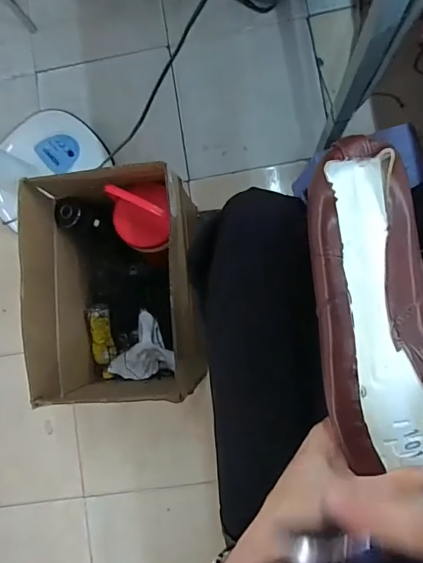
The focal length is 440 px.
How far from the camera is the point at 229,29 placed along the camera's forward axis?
1.19 meters

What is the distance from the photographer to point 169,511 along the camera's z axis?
1.19 m

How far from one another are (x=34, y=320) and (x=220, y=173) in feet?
2.08

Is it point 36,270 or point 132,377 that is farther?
point 132,377

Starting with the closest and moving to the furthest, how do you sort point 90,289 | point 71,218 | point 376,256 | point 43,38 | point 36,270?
1. point 376,256
2. point 36,270
3. point 71,218
4. point 90,289
5. point 43,38

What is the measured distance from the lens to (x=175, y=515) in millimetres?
1183

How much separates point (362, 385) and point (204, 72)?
116.5 cm

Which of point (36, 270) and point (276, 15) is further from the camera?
point (276, 15)

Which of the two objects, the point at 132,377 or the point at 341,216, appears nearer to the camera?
the point at 341,216

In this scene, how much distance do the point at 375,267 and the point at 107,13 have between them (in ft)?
4.38

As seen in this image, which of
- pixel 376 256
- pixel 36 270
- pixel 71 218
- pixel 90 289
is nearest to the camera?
pixel 376 256

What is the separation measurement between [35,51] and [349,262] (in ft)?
4.40

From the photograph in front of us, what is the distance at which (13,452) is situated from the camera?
1230 millimetres

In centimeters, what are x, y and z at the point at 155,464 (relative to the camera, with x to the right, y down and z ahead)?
(-15.2, 50.0, 121.3)

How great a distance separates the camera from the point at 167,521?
1.18m

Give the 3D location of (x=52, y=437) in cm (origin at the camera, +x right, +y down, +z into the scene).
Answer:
(-43.0, 42.4, 120.8)

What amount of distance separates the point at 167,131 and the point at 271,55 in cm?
35.6

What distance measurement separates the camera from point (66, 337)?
101.7 cm

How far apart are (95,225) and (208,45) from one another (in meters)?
0.63

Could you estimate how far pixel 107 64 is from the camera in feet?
4.17

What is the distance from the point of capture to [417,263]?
0.27 m

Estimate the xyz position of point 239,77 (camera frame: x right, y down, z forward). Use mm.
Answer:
(78, -577, 1219)

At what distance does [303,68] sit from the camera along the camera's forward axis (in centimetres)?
118.4
